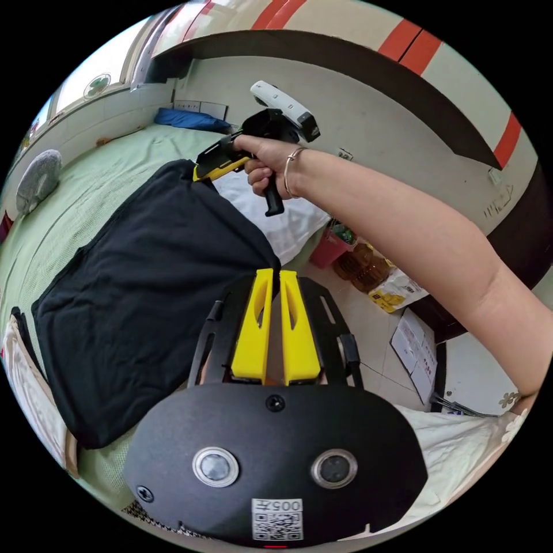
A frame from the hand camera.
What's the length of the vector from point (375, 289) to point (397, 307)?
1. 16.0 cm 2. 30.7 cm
2
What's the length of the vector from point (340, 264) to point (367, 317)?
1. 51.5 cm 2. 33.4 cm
1
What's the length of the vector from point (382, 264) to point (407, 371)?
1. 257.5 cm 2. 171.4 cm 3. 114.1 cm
3
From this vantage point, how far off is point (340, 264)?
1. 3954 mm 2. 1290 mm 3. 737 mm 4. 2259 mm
2
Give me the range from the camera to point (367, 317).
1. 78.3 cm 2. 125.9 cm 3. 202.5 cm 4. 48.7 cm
2
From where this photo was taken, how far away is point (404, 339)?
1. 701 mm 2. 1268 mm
2
